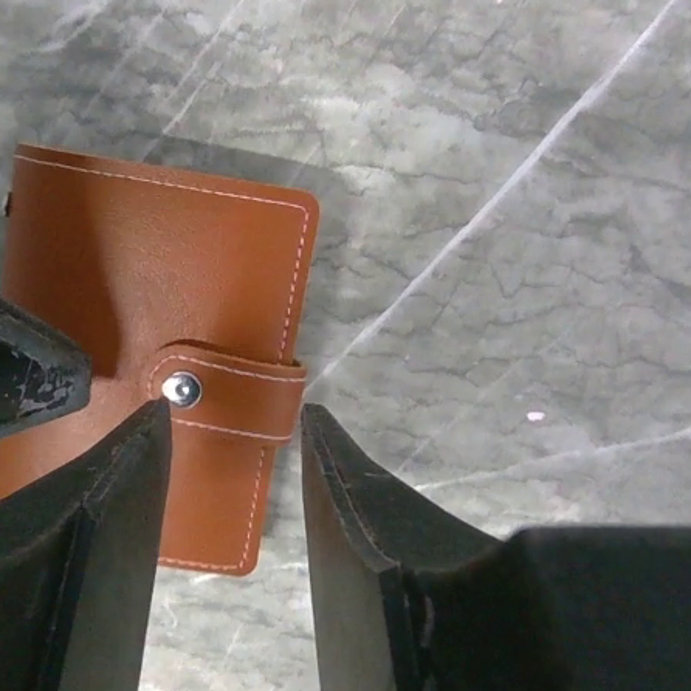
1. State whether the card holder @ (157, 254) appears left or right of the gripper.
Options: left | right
left
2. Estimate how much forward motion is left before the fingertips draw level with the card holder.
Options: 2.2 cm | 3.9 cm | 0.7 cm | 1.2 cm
3.9 cm
